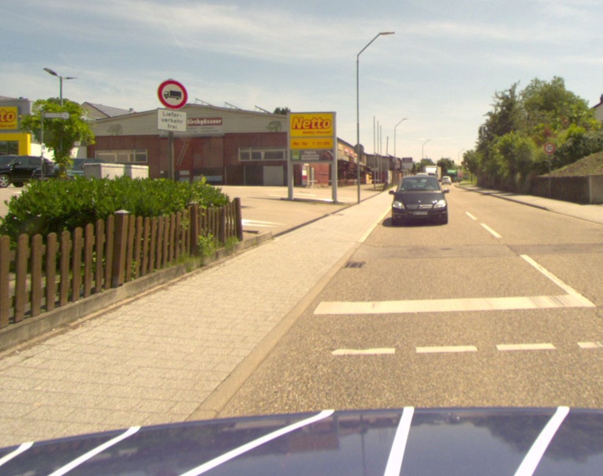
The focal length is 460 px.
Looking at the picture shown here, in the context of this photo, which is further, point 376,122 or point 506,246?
point 376,122

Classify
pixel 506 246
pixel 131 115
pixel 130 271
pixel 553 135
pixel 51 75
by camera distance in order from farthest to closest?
pixel 131 115, pixel 553 135, pixel 51 75, pixel 506 246, pixel 130 271

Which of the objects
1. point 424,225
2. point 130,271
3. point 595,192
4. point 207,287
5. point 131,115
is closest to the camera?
point 130,271

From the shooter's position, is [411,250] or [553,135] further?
[553,135]

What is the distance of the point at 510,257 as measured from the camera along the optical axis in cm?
854

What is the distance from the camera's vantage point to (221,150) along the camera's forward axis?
4580 centimetres

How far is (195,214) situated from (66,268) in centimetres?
270

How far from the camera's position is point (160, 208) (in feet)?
23.1

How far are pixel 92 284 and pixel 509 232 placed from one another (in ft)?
32.5

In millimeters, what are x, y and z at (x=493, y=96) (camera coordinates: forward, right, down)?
(42443, 19652, -14346)

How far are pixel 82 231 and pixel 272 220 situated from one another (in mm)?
8918

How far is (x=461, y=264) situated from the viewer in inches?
326

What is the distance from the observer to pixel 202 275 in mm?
7636

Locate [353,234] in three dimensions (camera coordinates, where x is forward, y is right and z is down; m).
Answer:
(13.05, 1.56, -0.10)

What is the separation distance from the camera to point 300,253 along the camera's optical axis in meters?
9.97

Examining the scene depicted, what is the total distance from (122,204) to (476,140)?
2315 inches

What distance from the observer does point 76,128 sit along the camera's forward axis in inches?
894

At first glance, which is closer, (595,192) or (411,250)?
(411,250)

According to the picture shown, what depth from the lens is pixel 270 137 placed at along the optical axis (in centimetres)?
4451

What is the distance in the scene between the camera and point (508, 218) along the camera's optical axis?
15.7m

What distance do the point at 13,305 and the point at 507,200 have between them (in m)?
24.7

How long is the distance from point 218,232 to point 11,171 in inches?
862

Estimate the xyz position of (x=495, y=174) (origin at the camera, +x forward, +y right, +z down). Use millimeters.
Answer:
(39360, 18102, -5739)
